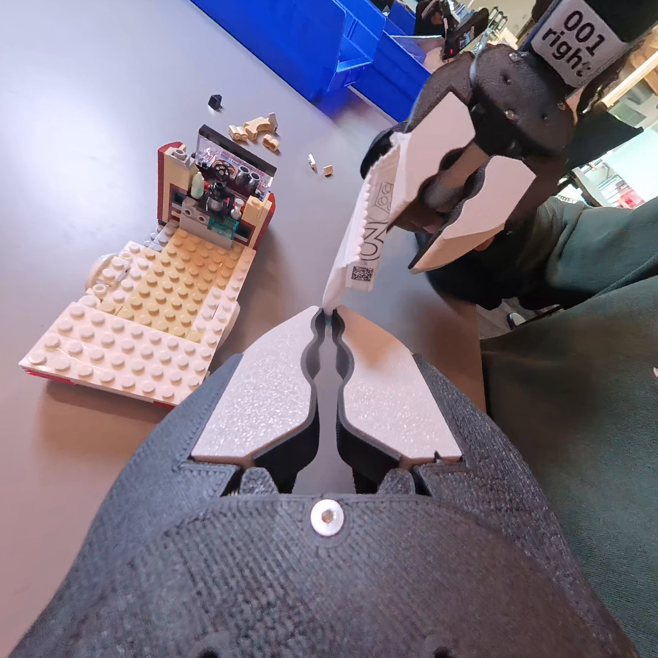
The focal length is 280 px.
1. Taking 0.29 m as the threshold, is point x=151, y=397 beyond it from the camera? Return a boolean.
False
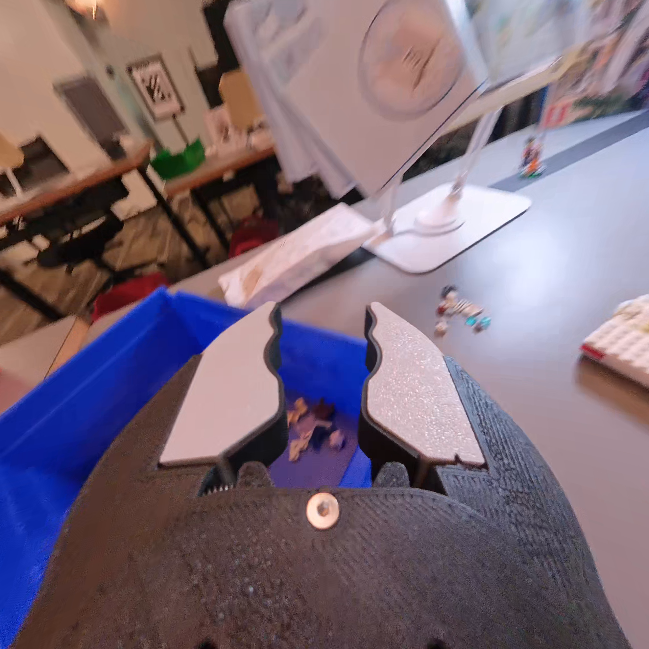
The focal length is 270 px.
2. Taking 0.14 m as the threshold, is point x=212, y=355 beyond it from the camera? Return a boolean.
False
